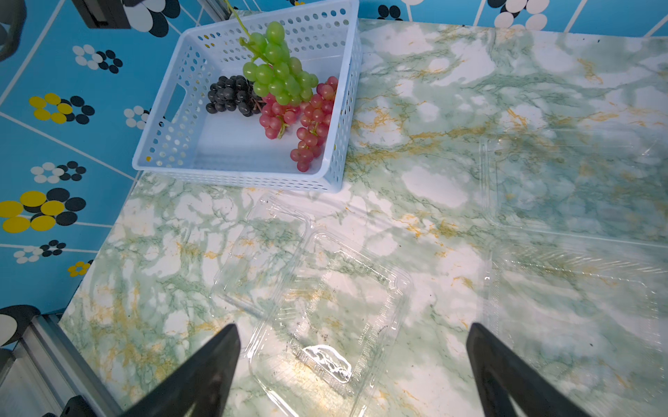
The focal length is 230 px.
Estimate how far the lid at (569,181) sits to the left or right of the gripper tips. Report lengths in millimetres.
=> Probably 250 millimetres to the right.
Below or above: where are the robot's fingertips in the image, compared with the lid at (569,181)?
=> The robot's fingertips appear below the lid at (569,181) in the image.
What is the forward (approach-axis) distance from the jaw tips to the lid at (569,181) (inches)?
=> The lid at (569,181): 7.3 inches.
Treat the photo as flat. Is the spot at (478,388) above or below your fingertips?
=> The spot at (478,388) appears below the fingertips in the photo.
